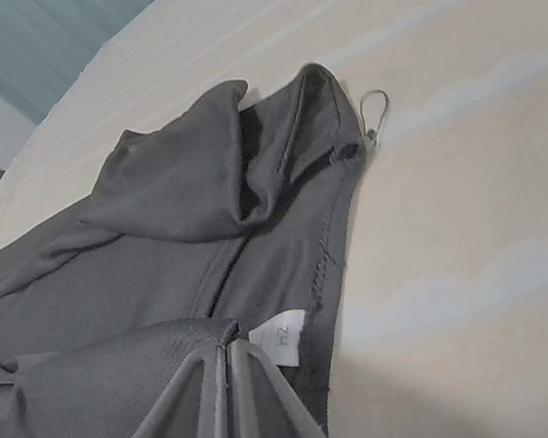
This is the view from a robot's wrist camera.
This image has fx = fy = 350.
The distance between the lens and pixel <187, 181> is one hundred eighty-two millimetres.
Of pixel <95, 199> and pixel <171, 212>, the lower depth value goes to pixel <171, 212>.
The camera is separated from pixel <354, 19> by two hundred ten millimetres.
